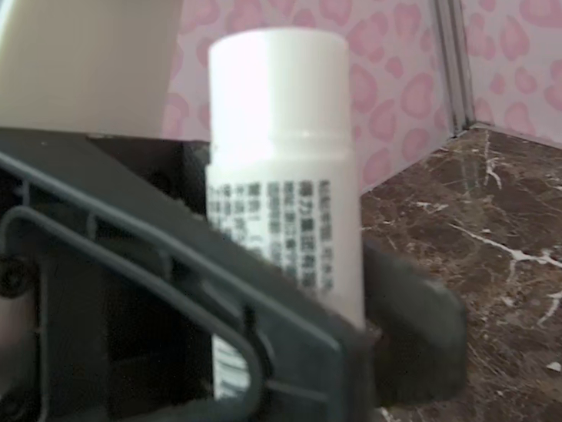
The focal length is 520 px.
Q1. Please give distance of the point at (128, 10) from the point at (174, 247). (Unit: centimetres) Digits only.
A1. 8.1

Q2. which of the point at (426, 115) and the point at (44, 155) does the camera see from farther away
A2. point at (426, 115)

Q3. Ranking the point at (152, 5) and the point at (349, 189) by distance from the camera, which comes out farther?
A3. point at (152, 5)

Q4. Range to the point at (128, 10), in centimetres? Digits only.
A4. 13.1

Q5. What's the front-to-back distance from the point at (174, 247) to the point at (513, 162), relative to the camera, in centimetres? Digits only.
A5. 62.9

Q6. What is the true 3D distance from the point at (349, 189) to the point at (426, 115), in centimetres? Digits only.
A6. 83.8

